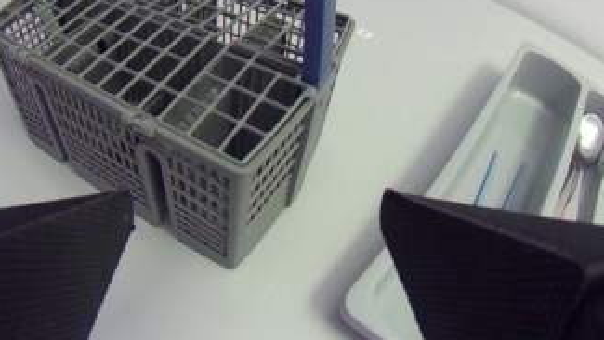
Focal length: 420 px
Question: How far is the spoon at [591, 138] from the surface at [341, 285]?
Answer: 12.4 inches

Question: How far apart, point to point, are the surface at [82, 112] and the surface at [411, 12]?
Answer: 17.5 inches

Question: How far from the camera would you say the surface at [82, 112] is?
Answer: 8.6 inches

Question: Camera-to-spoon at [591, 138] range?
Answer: 14.8 inches

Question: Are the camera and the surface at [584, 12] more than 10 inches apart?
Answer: yep

